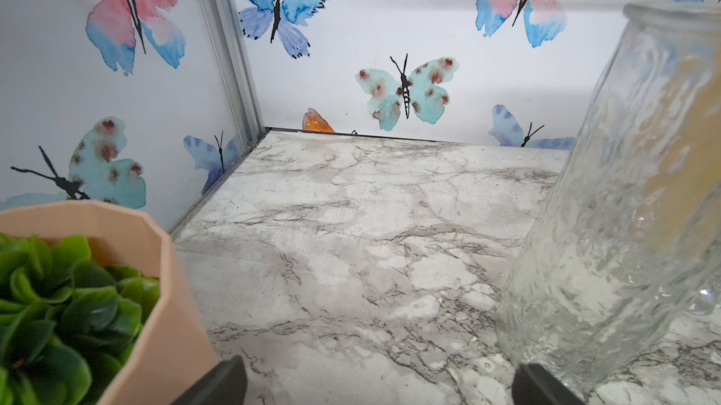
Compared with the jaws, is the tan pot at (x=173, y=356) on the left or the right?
Left
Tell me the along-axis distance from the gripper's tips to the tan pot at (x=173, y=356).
5 mm
